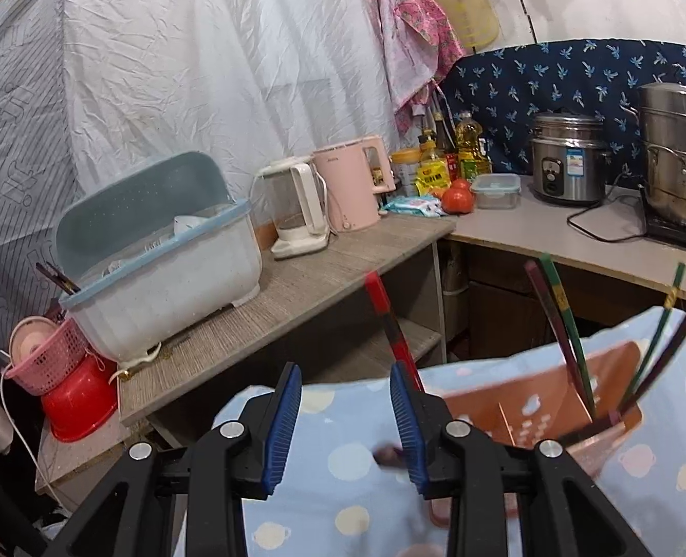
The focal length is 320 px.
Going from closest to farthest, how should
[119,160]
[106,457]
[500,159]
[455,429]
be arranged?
[455,429], [106,457], [119,160], [500,159]

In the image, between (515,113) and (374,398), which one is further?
(515,113)

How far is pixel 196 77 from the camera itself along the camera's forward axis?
2.029 feet

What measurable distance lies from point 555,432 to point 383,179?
29.05 inches

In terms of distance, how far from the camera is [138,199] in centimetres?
56.0

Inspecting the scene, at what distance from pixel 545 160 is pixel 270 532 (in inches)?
39.06

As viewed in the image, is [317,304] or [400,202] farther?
[400,202]

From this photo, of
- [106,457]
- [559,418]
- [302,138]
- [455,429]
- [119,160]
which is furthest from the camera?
[302,138]

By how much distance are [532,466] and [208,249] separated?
0.541m

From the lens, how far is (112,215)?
0.533 meters

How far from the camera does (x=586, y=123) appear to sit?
587mm

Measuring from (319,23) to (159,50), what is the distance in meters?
0.545

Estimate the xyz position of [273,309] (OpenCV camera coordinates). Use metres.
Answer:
(-0.126, 0.055, 0.563)

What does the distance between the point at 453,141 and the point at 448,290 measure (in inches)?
20.71

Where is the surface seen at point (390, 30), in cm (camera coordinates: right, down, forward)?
(17.9, -95.6, 92.7)

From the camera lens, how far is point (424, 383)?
0.378m

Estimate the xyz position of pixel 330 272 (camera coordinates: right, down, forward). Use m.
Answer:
(-0.025, -0.012, 0.640)

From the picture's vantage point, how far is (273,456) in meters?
0.073

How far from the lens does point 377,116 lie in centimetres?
102.1

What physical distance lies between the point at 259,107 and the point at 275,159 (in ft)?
0.524

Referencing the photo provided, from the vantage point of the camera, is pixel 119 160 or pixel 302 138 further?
pixel 302 138

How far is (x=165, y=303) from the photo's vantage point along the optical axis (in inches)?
19.14

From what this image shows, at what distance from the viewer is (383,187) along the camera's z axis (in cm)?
81.6
